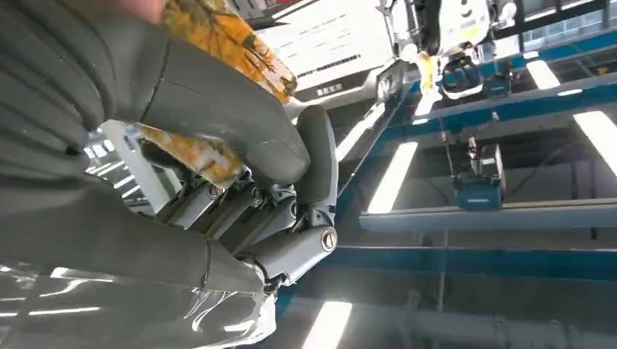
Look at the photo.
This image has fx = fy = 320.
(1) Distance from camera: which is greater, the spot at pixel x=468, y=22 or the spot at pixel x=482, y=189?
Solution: The spot at pixel x=482, y=189 is the farther one.
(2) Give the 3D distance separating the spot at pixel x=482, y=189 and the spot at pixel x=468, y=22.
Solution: Estimated: 3.2 ft.
